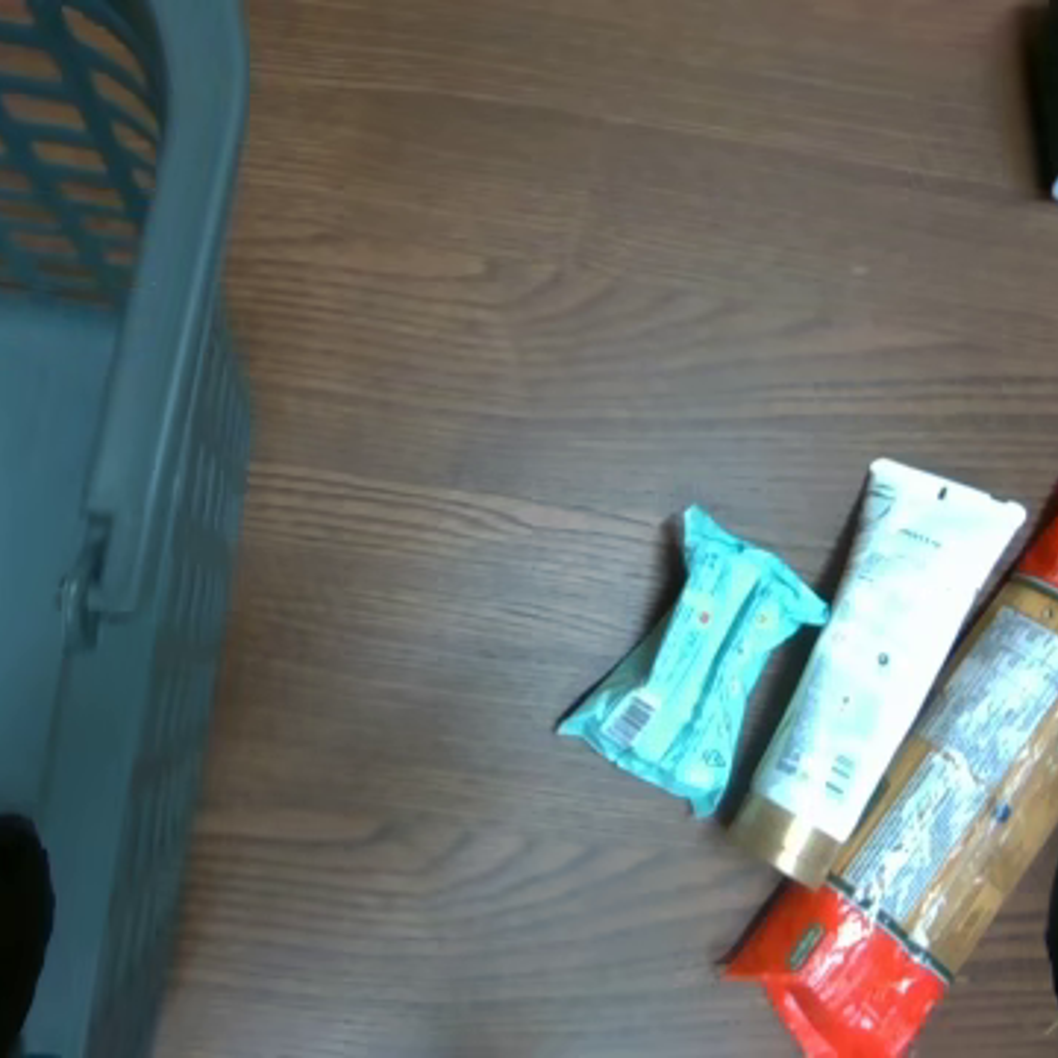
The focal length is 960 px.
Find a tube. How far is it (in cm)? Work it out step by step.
Pixel: (938, 527)
Edge pixels: (764, 860), (952, 484)
Size in the image = √((952 - 764)² + (860 - 484)²) = 420 px
Physical size ≈ 20.6 cm
Distance from the camera = focal length × physical size / size in the image = 960 × 20.6 / 420 = 47.1 cm
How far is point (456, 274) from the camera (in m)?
0.488
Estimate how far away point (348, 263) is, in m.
0.483
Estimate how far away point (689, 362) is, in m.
0.494
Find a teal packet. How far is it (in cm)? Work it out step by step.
Pixel: (659, 718)
Edge pixels: (633, 774), (765, 551)
Size in the image = √((765 - 633)² + (774 - 551)²) = 259 px
Physical size ≈ 12.1 cm
Distance from the camera = focal length × physical size / size in the image = 960 × 12.1 / 259 = 44.8 cm
